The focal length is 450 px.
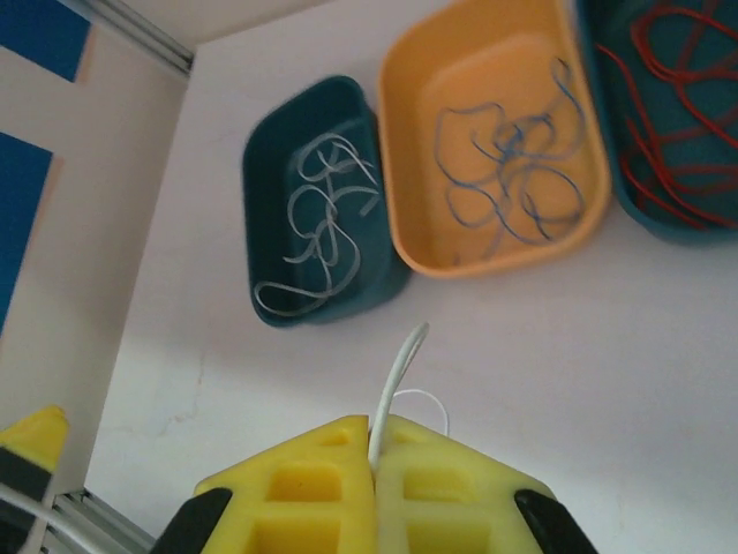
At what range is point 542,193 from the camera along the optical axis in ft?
1.238

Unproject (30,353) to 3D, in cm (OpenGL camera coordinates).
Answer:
(-47.4, -10.8, -63.3)

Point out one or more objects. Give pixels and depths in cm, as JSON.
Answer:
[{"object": "orange bin", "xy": [398, 174], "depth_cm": 40.0}]

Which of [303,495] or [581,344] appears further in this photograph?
[581,344]

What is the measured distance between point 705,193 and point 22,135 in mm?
774

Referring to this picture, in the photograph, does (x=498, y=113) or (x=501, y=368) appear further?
(x=498, y=113)

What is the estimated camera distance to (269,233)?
49.5 centimetres

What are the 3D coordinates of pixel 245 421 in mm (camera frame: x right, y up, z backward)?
(-136, -162, -506)

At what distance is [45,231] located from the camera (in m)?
0.638

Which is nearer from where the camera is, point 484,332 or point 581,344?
point 581,344

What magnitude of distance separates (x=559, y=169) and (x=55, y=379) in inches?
28.47

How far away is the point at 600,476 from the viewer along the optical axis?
316mm

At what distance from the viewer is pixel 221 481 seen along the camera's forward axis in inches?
2.60

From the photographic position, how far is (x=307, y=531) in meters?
0.060

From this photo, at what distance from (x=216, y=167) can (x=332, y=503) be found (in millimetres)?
639

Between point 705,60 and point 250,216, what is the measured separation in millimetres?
413

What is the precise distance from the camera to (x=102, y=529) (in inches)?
23.43

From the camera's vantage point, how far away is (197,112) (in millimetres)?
696
